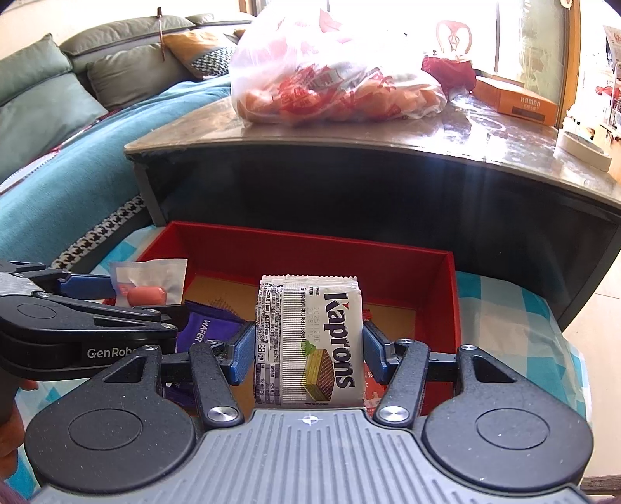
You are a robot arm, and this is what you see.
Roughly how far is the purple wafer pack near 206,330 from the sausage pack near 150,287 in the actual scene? approx. 7.5 cm
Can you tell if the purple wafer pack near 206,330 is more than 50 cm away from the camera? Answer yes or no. no
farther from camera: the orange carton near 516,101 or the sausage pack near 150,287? the orange carton
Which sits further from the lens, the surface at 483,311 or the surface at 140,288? the surface at 483,311
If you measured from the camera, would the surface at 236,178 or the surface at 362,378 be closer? the surface at 362,378
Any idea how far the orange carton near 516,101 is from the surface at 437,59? approx. 14.9 cm
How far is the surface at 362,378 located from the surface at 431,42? approx. 365.8 cm
